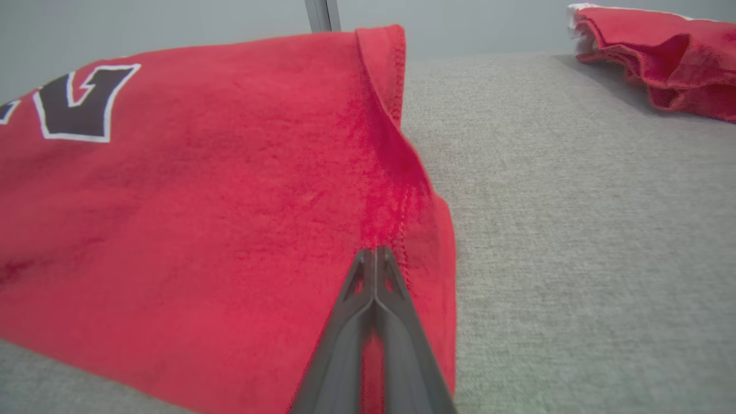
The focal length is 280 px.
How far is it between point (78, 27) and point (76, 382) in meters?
0.851

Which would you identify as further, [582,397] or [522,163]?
[522,163]

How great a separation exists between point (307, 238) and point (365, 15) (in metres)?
0.555

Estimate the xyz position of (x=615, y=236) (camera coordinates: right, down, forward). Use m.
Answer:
(0.100, 0.003, 0.111)

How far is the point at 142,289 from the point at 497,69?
29.2 cm

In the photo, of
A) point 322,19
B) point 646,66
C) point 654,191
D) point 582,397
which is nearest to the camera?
point 582,397

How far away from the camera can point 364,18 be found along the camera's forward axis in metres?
0.509

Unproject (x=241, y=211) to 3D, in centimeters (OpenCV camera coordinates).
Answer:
(-5.0, -0.7, 11.4)

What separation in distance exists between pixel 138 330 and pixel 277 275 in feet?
0.171

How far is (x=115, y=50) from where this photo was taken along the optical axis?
601 millimetres

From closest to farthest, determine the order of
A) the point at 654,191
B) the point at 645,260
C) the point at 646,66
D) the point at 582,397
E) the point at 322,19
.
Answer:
the point at 582,397 < the point at 645,260 < the point at 654,191 < the point at 646,66 < the point at 322,19

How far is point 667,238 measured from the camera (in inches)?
4.26

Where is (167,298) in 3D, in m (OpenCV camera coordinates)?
(-0.072, 0.025, 0.102)

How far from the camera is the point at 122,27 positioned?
568 mm

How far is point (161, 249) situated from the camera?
11.0 cm

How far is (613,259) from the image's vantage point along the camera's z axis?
0.344ft

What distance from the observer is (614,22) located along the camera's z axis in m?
0.200

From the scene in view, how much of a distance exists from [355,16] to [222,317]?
1.925 feet

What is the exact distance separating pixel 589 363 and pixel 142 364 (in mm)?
144

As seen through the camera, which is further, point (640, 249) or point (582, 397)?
point (640, 249)

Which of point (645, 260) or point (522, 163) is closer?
point (645, 260)

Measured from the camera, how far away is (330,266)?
10.4 cm

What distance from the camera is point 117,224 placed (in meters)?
0.115
